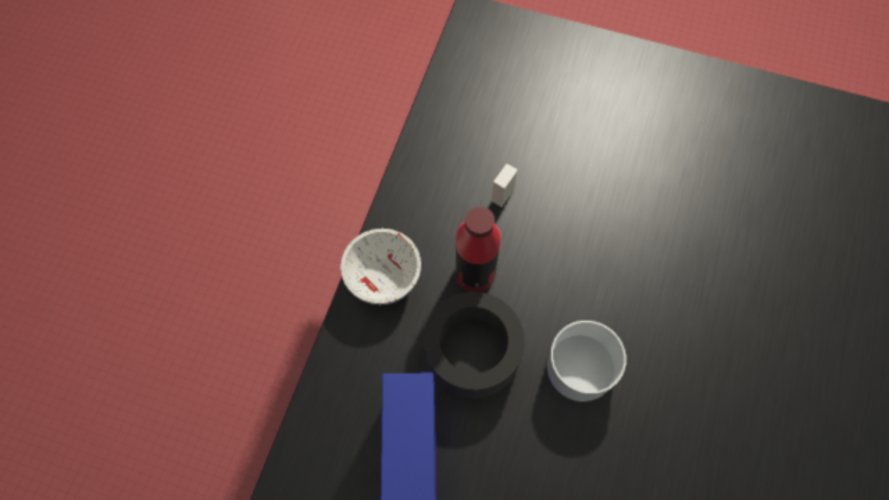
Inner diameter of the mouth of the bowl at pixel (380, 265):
8.5 cm
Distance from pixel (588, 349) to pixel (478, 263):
17.3 cm
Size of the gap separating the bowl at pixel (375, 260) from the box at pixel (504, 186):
12.1 cm
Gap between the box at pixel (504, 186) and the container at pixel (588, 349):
18.2 cm
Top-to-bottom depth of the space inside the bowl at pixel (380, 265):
3.7 cm
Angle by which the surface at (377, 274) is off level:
0°
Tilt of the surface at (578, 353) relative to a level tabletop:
0°
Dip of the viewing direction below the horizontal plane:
67°
